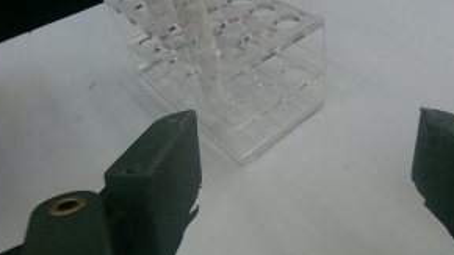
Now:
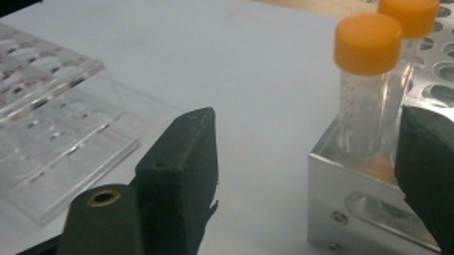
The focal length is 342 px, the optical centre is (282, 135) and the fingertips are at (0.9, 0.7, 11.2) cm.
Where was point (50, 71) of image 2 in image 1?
[272, 23]
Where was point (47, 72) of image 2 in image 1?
[269, 25]
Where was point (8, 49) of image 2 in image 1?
out of view
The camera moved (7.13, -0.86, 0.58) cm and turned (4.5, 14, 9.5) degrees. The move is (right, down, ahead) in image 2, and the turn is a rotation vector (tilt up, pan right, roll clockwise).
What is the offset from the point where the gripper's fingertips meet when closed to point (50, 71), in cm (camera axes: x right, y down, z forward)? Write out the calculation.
In image 1: (272, 23)
Lens distortion: small
With the camera's turn undone = (272, 23) rotated by (-4.5, -14, -9.5) degrees = (171, 58)
Disparity in x = 171 - 50 = 121 px
Pixels from centre = 171 - 282 = -111 px
Depth = (focal length · move right - pixels from centre · move ahead) / disparity = (342 · 7.13 - (-111) · 0.58) / 121 = (2438.46 - (-64.38)) / 121 = 2502.84 / 121 = 20.7 cm
Right of the camera ≈ -14.2 cm
Down from the camera ≈ -4.0 cm
Offset = (right, down, depth) - fingertips = (-14.2, -4.0, 20.7) - (0.9, 0.7, 11.2) = (-15.1, -4.7, 9.5) cm
Between the fingers? no
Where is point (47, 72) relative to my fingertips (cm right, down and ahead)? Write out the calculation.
In image 1: (269, 25)
Lens distortion: small
With the camera's turn undone = (269, 25) rotated by (-4.5, -14, -9.5) degrees = (168, 60)
Disparity in x = 168 - 47 = 121 px
Pixels from centre = 168 - 282 = -114 px
Depth = (focal length · move right - pixels from centre · move ahead) / disparity = (342 · 7.13 - (-114) · 0.58) / 121 = (2438.46 - (-66.12)) / 121 = 2504.58 / 121 = 20.7 cm
Right of the camera ≈ -14.4 cm
Down from the camera ≈ -3.9 cm
Offset = (right, down, depth) - fingertips = (-14.4, -3.9, 20.7) - (0.9, 0.7, 11.2) = (-15.3, -4.6, 9.5) cm
Between the fingers? no
